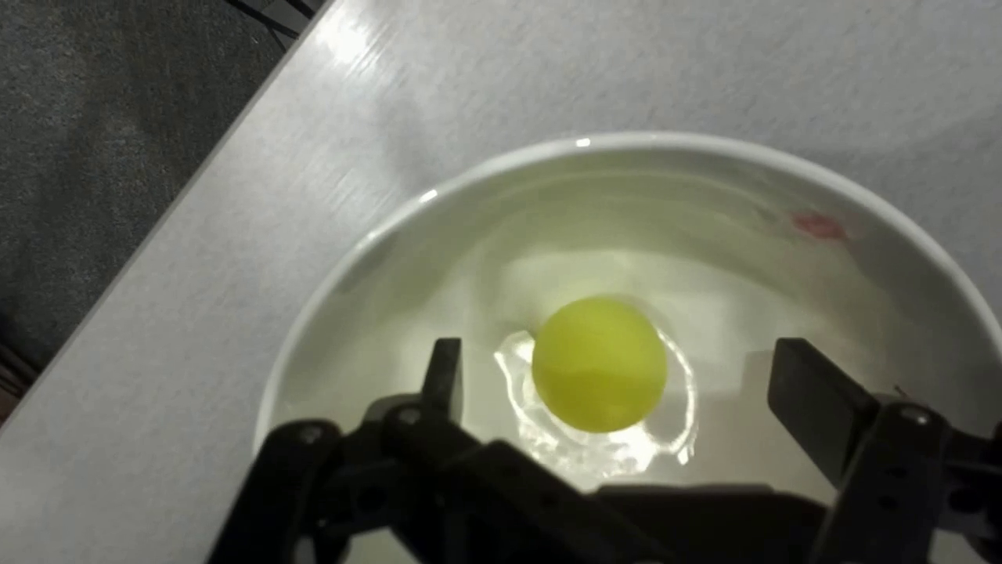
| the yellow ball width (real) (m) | 0.038 |
